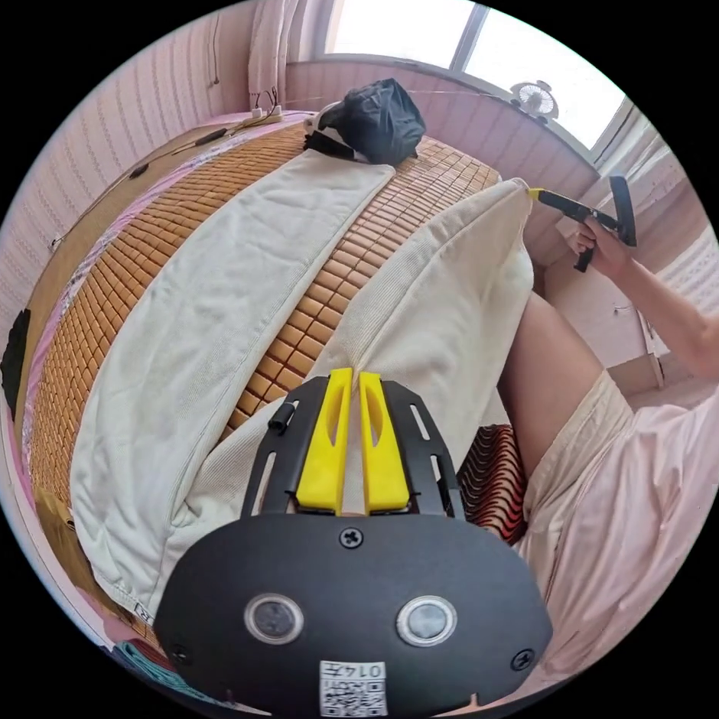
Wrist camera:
the point at [395, 418]/the point at [359, 195] farther from lens: the point at [359, 195]
camera range to the point at [285, 313]: 0.242m
closest between the point at [294, 319] and the point at [390, 178]: the point at [294, 319]
the point at [420, 442] z distance from camera: 0.077m
the point at [326, 277] range from camera: 0.279m
